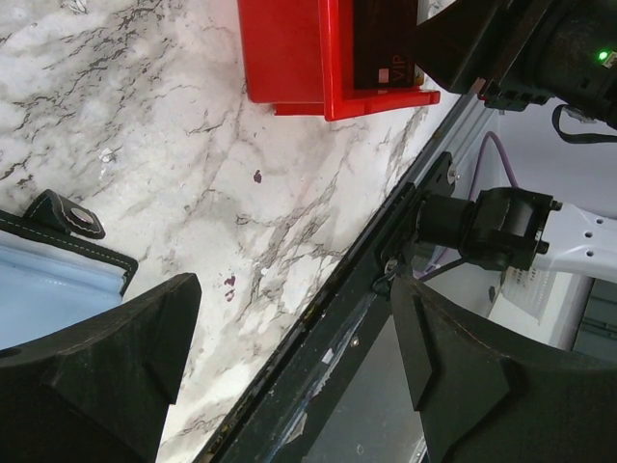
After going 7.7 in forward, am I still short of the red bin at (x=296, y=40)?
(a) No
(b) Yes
a
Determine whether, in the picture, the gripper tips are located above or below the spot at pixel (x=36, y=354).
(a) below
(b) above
b
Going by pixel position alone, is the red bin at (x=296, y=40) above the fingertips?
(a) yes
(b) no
a
